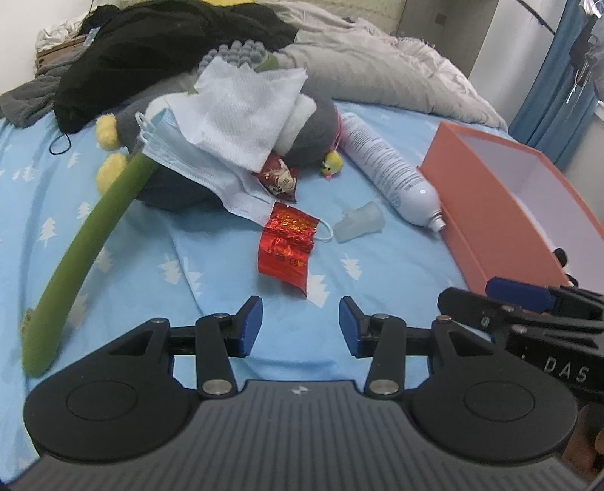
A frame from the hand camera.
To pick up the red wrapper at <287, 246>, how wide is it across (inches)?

2.2 in

